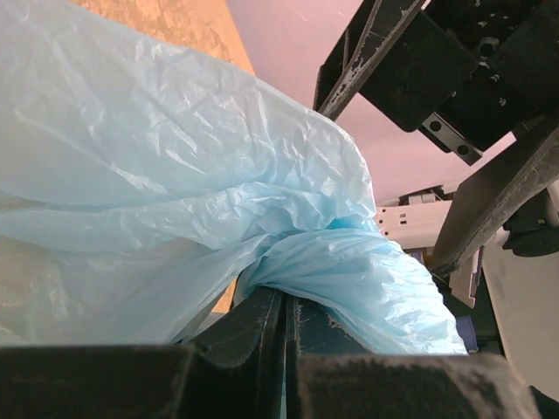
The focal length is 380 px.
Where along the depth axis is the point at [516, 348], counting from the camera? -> 2276mm
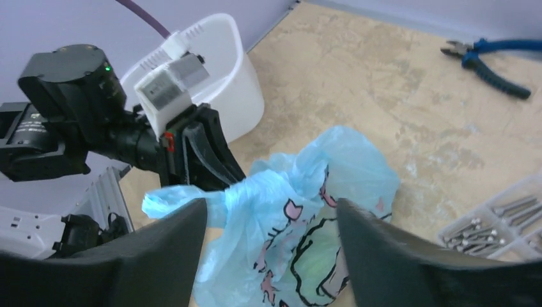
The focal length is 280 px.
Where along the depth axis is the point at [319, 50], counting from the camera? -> 629mm
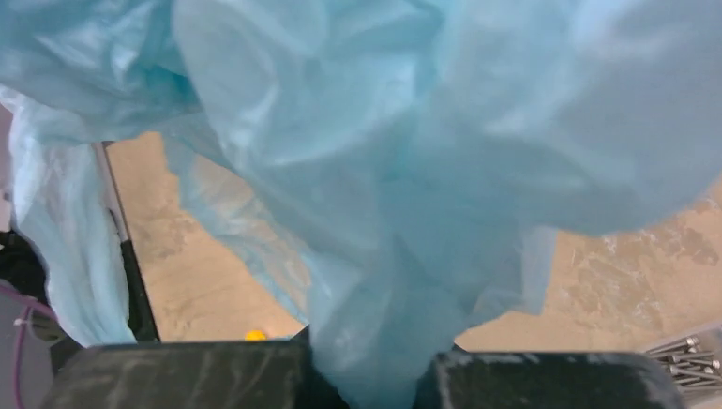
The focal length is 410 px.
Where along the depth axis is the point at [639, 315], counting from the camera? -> 348mm
